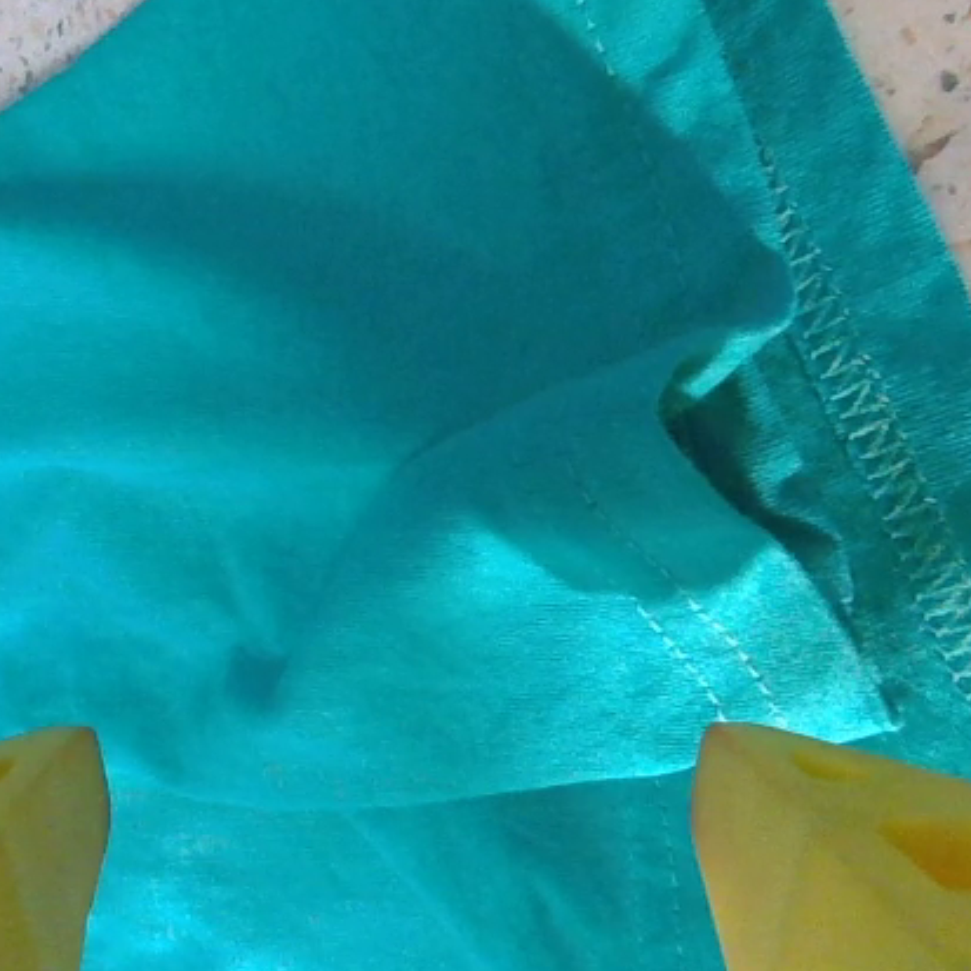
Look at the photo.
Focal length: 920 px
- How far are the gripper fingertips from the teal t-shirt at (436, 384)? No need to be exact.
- approx. 0.05 meters
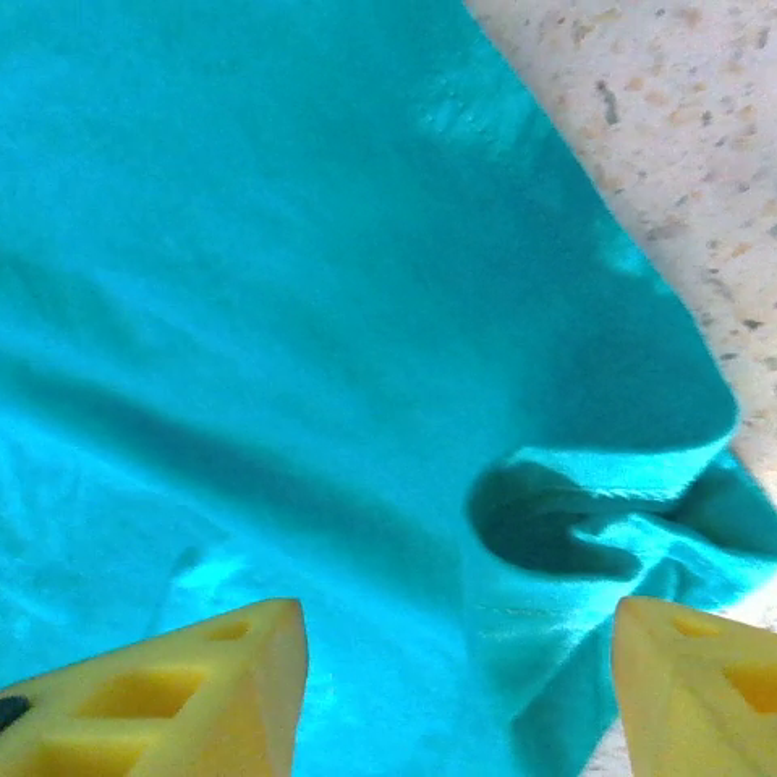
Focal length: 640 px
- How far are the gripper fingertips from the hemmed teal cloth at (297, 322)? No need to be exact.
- approx. 0.09 meters
